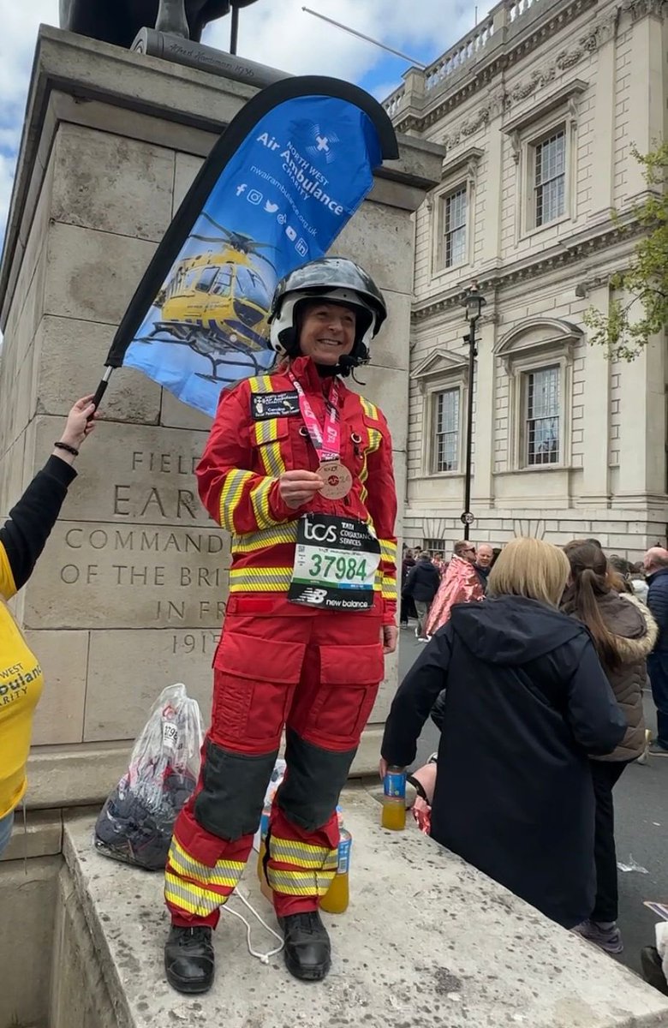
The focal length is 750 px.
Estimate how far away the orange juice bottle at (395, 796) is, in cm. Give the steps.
Edge pixels: (393, 769), (393, 830)
Actual size ≈ 27.8 cm
Size in the image = 830 - 769 = 61 px
Distance from the camera = focal length * actual size / size in the image = 750 * 27.8 / 61 = 341.8 cm
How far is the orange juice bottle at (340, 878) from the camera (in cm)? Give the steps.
Edge pixels: (348, 832), (327, 913)
Actual size ≈ 30.4 cm
Size in the image = sqrt((348 - 327)^2 + (913 - 832)^2) = 84 px
Distance from the camera = focal length * actual size / size in the image = 750 * 30.4 / 84 = 271.4 cm
